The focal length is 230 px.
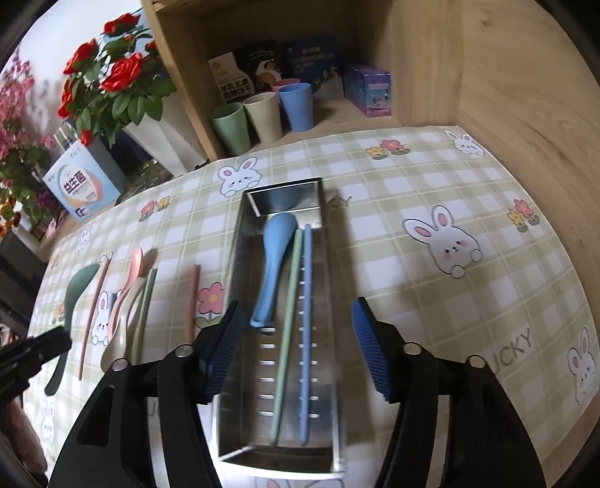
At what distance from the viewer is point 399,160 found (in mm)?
320

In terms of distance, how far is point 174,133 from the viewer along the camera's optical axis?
37.2cm

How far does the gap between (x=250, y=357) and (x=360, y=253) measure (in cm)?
15.2

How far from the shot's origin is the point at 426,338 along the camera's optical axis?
172 millimetres

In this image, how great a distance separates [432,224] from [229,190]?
299 mm

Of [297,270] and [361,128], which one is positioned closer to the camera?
[297,270]

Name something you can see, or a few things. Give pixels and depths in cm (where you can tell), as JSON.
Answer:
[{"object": "green chopstick", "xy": [144, 312], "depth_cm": 24.7}, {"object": "wooden shelf", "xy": [488, 75]}, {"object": "blue chopstick", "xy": [306, 323], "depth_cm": 20.2}, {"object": "beige spoon", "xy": [120, 334], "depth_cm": 21.7}, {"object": "blue spoon", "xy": [274, 263], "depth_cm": 23.8}, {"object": "steel tray", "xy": [248, 210], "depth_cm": 26.6}]

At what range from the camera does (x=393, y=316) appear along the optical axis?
0.19m

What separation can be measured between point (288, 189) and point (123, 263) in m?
0.30

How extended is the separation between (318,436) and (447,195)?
31.7cm

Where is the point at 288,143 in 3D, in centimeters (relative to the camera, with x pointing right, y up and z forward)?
(-1.5, 22.4, 45.3)

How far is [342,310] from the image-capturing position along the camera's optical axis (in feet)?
0.68

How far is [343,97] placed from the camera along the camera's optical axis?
0.58 metres

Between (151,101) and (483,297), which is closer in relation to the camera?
(483,297)

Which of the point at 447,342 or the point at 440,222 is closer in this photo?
the point at 447,342

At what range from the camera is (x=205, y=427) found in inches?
6.22

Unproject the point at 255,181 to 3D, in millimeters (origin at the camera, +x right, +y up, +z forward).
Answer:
(-64, 109, 353)

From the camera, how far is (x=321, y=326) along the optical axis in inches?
7.89
